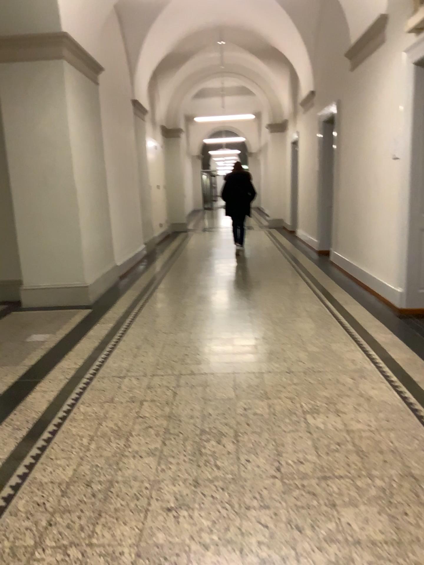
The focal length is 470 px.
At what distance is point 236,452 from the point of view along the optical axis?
2.42 meters

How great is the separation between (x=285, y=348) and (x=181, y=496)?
2.00 metres

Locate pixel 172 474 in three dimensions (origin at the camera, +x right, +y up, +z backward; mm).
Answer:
(-187, -958, -2254)

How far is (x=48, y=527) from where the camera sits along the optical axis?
1933 mm

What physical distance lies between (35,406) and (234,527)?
1.70 meters

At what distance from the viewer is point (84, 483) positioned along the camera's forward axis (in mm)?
2217

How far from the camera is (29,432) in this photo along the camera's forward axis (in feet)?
8.86

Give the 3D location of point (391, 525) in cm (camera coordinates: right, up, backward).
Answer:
(72, -100, -187)

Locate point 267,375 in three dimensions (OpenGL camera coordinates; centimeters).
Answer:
(41, -72, -337)

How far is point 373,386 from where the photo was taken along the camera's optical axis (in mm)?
3135

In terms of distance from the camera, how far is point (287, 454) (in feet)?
7.82

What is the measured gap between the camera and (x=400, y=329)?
427 centimetres

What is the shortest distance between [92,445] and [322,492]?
1.23 m

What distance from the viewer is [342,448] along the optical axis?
7.95 feet

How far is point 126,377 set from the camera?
11.2ft

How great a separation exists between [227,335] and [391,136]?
2.79m

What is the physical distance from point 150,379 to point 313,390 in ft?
3.77

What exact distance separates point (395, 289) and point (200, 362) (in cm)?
242
